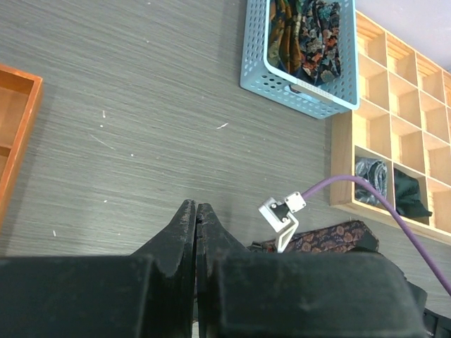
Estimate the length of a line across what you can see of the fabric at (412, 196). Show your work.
Actual span ≈ 8.0 cm
Edge pixels: (411, 177), (414, 217)
Span in the image = √((414 − 411)² + (217 − 177)²) = 40 px
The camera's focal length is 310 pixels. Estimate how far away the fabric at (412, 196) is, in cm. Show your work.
Depth = focal length × actual span ÷ span in the image = 310 × 8.0 ÷ 40 = 62.0 cm
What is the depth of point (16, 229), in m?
0.34
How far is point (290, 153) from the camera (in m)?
0.55
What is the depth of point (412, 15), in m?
0.68
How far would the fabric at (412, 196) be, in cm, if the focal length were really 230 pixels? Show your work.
Depth = focal length × actual span ÷ span in the image = 230 × 8.0 ÷ 40 = 46.0 cm
